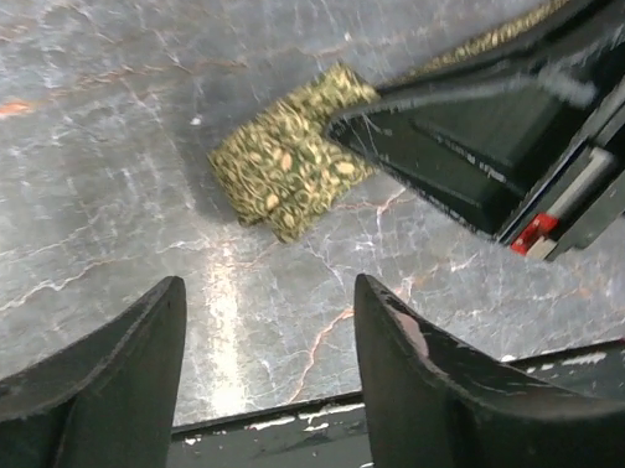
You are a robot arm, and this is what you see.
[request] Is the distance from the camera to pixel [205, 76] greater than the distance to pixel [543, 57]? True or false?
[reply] True
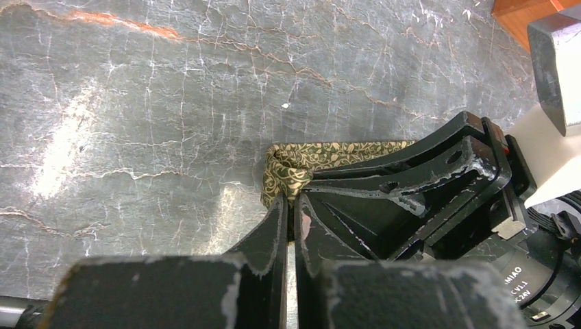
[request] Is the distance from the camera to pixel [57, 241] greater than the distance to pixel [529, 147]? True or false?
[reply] True
